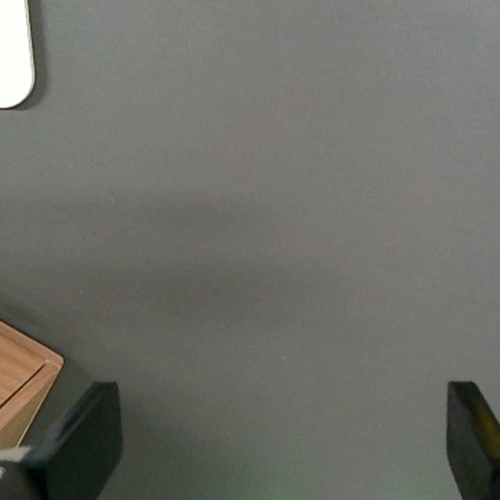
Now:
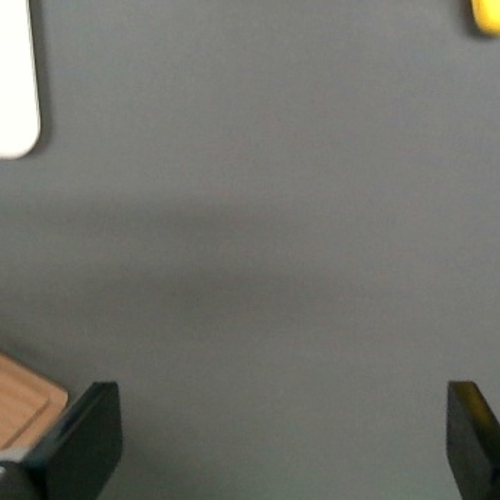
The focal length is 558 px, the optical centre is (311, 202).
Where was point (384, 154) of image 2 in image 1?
[394, 108]
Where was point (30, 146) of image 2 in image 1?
[24, 97]
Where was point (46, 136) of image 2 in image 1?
[41, 87]
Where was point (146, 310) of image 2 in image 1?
[144, 271]
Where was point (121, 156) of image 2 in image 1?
[120, 108]
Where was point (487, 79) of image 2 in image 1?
out of view
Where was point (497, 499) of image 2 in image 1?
on the gripper
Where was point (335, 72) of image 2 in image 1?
[344, 20]
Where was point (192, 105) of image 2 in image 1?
[194, 54]
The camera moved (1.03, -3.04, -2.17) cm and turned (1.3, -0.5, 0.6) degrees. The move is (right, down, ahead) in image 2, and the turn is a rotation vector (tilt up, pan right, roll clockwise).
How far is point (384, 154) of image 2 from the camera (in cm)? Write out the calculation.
Match in image 1: (394, 108)
Lens distortion: small
With the camera's turn undone = (394, 108) rotated by (-1.3, 0.5, -0.6) degrees = (398, 120)
Parallax in y = 120 - 154 = -34 px
Pixels from centre = 120 - 202 = -82 px
Depth = (focal length * move down - pixels from centre * move ahead) / parallax = (558 * (-3.04) - (-82) * (-2.17)) / (-34) = (-1696.32 - 177.94) / (-34) = -1874.26 / (-34) = 55.1 cm
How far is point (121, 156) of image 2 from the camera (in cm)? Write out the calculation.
Match in image 1: (120, 108)
Lens distortion: small
With the camera's turn undone = (120, 108) rotated by (-1.3, 0.5, -0.6) degrees = (125, 123)
Parallax in y = 123 - 156 = -33 px
Pixels from centre = 123 - 202 = -79 px
Depth = (focal length * move down - pixels from centre * move ahead) / parallax = (558 * (-3.04) - (-79) * (-2.17)) / (-33) = (-1696.32 - 171.43) / (-33) = -1867.75 / (-33) = 56.6 cm
